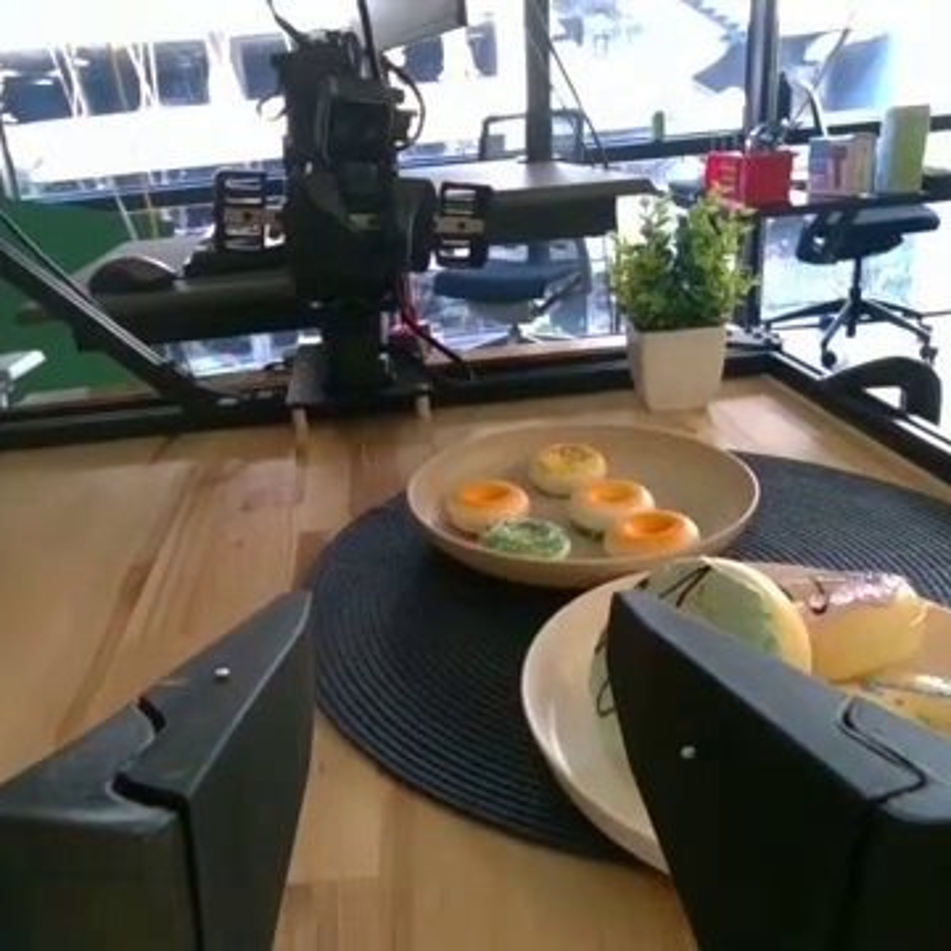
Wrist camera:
Along the line the hand is pointing, how far ahead of the fingertips does the iced donuts seen at [651, 532] lie?
That'd be 0.315 m.
The tiny donuts seen at [582, 503], relative to the gripper: left side or right side?
For the tiny donuts seen at [582, 503], it's right.
Which direction, left or right, aligns the end effector with the iced donuts seen at [651, 532]?
Confirmed: right.
how far do I still have to push forward to be even with the tiny donuts seen at [582, 503]
0.363 m or so.
